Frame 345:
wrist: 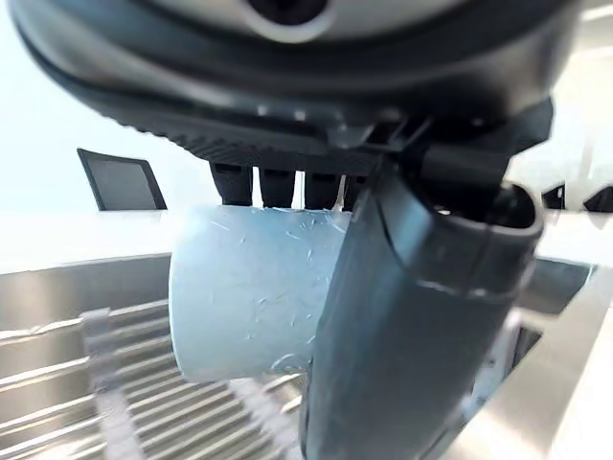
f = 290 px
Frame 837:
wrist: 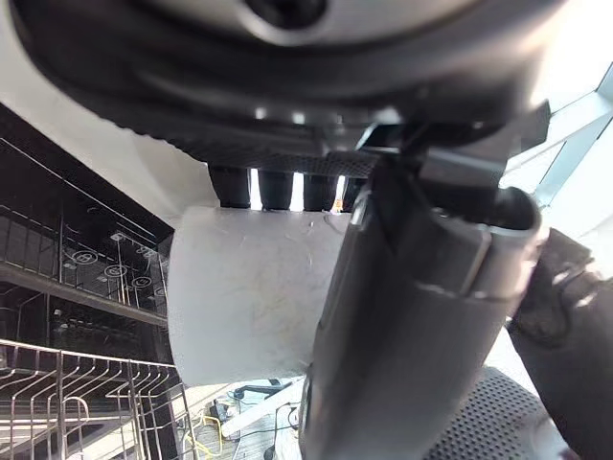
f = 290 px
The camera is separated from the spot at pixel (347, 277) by 2.7 inches.
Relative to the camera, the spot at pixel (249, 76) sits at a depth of 1.9 inches.
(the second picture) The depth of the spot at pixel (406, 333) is 2.4 inches.
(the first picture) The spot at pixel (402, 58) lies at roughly 1.7 inches from the camera.
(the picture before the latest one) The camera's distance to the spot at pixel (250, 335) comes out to 3.6 inches.
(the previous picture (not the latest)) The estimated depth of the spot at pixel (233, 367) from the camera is 3.7 inches.
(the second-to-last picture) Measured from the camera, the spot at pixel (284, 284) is 3.6 inches away.
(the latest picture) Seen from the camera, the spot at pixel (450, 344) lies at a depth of 2.4 inches.
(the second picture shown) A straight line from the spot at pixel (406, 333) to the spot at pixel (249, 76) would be 2.2 inches long.
